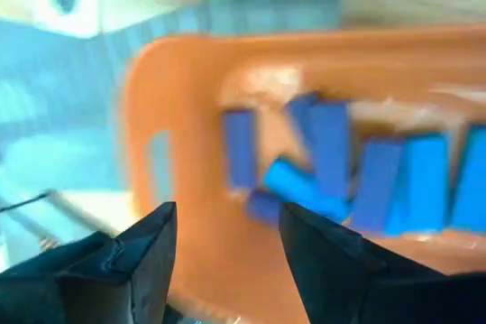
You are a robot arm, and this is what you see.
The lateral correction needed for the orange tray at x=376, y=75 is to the right.
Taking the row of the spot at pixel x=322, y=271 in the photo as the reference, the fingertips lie above it.
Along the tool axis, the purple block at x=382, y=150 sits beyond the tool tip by 99 mm.
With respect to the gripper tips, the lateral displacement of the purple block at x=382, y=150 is 116 mm to the right.
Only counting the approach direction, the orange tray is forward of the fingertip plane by 123 mm.
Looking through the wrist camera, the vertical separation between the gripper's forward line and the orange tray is 42 mm up.
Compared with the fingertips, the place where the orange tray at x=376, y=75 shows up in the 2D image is higher.
